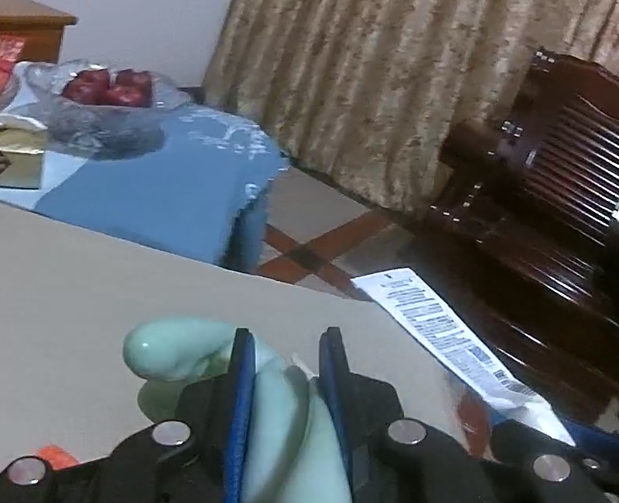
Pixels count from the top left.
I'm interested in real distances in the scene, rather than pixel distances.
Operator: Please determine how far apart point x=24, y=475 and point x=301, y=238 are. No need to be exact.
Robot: Approx. 1.6 m.
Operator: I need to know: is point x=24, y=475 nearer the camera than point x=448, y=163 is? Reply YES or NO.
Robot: YES.
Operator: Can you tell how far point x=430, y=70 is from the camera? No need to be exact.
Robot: Approx. 1.9 m.
